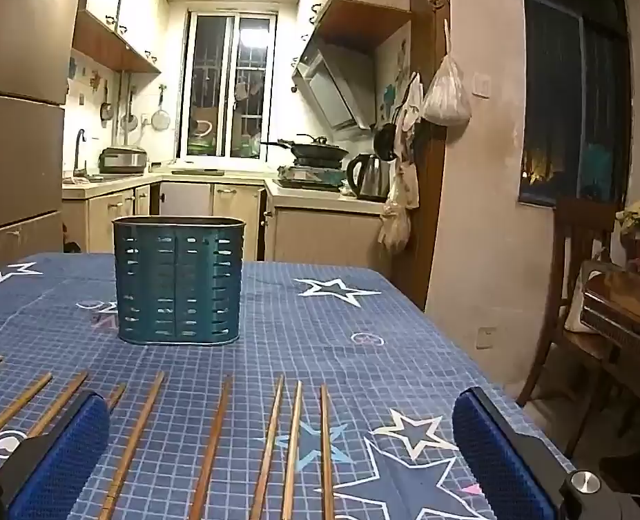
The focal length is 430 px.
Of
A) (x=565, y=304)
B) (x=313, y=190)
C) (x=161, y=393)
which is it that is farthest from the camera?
(x=313, y=190)

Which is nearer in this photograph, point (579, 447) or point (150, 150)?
point (579, 447)

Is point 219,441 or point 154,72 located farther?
point 154,72

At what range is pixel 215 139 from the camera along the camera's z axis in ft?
11.54

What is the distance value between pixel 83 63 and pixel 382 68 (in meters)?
2.00

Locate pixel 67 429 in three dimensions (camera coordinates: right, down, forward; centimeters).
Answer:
(-5.9, 4.0, 8.2)

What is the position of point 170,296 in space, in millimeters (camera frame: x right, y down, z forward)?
(-167, 41, 454)

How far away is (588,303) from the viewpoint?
0.83 meters

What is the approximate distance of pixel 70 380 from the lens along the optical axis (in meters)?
0.35

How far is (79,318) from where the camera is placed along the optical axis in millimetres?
498

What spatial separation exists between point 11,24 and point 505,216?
1768 millimetres

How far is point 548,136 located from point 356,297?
4.588 ft

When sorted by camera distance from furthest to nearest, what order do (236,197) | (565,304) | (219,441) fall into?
(236,197) → (565,304) → (219,441)

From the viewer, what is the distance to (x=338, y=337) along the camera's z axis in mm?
534

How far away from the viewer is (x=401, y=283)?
173.3cm

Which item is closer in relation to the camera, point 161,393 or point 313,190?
point 161,393

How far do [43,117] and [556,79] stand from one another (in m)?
1.97

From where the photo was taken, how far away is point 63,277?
654 mm

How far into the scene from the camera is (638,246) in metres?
1.57

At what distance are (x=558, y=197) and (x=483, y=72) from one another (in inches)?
25.88

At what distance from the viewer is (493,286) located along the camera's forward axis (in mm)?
1620

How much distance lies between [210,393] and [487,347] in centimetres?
156.2

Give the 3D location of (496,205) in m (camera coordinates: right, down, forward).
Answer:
(0.686, -0.211, 1.546)
